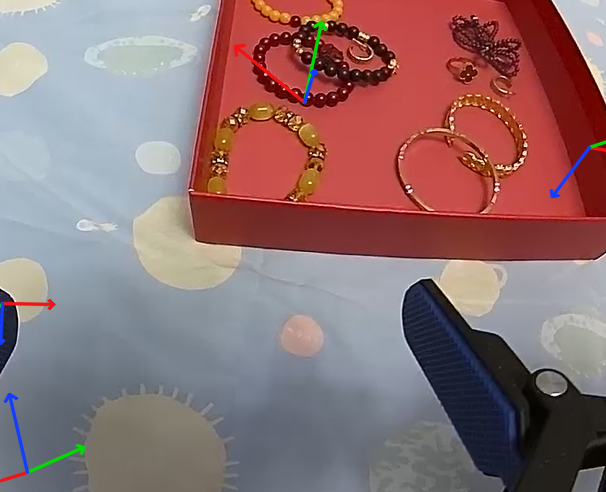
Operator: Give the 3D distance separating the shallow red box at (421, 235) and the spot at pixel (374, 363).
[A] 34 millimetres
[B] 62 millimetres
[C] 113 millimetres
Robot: [B]
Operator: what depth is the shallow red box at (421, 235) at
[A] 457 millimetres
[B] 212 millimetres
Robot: [B]
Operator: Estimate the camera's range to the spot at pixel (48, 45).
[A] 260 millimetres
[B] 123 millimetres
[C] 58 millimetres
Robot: [A]
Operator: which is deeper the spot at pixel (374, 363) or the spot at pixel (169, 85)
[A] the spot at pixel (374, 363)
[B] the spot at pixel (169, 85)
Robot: [B]
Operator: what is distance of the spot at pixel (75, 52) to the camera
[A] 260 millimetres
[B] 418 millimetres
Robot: [A]
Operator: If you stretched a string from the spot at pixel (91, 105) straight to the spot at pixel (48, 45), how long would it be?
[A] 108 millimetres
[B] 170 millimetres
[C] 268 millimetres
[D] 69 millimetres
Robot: [D]
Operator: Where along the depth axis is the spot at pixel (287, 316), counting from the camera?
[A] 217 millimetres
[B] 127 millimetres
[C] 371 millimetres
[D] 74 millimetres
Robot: [A]
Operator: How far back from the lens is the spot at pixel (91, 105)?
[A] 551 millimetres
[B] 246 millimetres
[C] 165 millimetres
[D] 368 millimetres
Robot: [B]
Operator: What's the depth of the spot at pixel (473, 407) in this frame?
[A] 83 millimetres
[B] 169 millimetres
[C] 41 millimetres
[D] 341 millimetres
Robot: [A]
